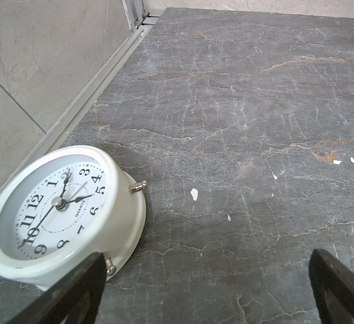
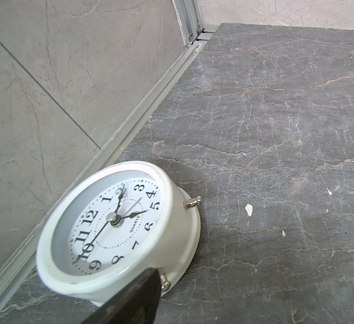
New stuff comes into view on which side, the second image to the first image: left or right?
right
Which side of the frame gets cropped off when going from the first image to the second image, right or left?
right
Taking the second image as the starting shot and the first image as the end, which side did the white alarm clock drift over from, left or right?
right
